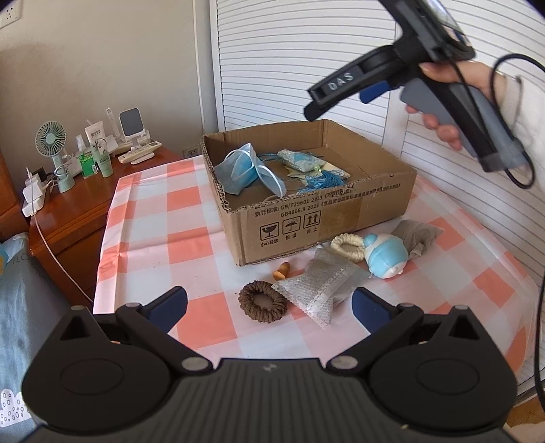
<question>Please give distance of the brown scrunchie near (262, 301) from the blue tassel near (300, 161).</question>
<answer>23.3 centimeters</answer>
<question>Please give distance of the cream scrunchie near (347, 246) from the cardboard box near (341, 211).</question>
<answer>4.9 centimeters</answer>
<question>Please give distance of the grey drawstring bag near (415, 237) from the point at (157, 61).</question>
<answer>96.5 centimeters</answer>
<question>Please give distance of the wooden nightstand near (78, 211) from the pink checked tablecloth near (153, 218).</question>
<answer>29.7 centimeters</answer>
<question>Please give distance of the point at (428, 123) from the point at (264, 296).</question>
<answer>22.0 centimeters</answer>
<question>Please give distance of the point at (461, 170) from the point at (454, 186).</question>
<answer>4.2 centimeters</answer>
